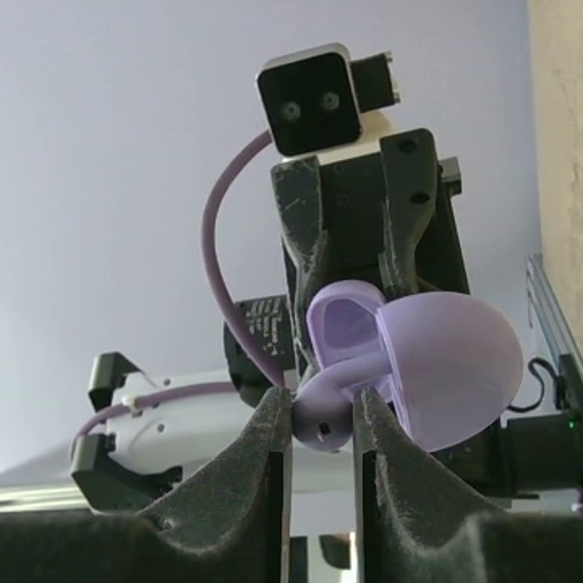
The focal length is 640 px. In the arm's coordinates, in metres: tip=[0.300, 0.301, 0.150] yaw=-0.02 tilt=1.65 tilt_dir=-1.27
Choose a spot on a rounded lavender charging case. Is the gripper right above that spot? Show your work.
Rounded lavender charging case: pixel (439, 353)
Where the gripper would land: (327, 398)
Offset right in the image ≈ -0.001 m
Offset up in the image ≈ -0.008 m, after correcting for the viewing angle (in raw pixels, the point is above the landing spot)
Image right, in the arm's axes = (cos(yaw), sin(yaw)) = (cos(-0.02), sin(-0.02)) = (1.000, -0.020)
Image up, in the arm's axes = (-sin(yaw), cos(yaw)) = (0.020, 1.000)
Move = offset right * image right + offset up * image up = -0.001 * (1.000, -0.020) + (-0.008) * (0.020, 1.000) = (-0.001, -0.008) m
Target = tip + move = (0.300, 0.301) + (-0.001, -0.008) = (0.299, 0.293) m
Distance to move = sqrt((-0.001)^2 + (-0.008)^2) = 0.008 m
Lined up (within 0.02 m)? 0.008 < 0.02, so yes
